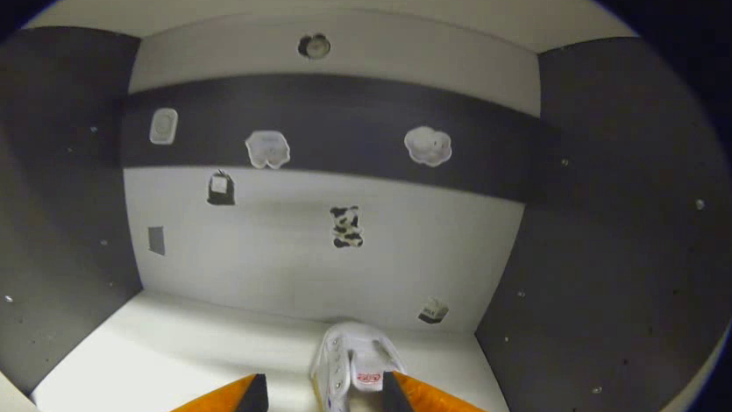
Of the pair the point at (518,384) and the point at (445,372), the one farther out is the point at (445,372).
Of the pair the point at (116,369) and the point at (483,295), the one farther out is the point at (483,295).
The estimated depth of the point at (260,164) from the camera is 10.8 inches.
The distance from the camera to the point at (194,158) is 10.5 inches.
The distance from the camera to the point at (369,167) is 11.1 inches.
